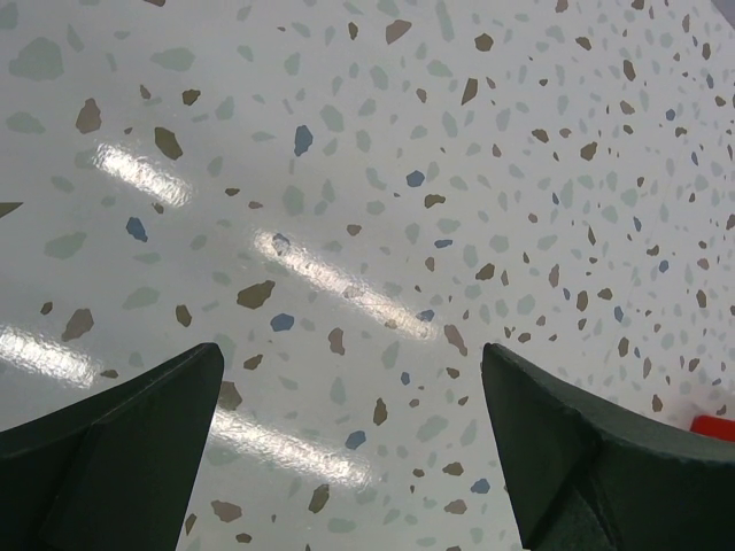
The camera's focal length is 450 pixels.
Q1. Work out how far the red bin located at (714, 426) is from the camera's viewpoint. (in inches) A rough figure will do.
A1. The red bin located at (714, 426) is at a depth of 18 inches.

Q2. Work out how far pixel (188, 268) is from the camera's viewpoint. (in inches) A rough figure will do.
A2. Pixel (188, 268) is at a depth of 11 inches.

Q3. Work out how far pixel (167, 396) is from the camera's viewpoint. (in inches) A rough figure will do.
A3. Pixel (167, 396) is at a depth of 4 inches.

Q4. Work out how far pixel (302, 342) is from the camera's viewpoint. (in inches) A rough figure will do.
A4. Pixel (302, 342) is at a depth of 12 inches.

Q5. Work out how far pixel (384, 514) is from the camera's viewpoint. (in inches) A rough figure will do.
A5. Pixel (384, 514) is at a depth of 13 inches.

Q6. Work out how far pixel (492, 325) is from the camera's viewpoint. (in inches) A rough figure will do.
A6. Pixel (492, 325) is at a depth of 14 inches.

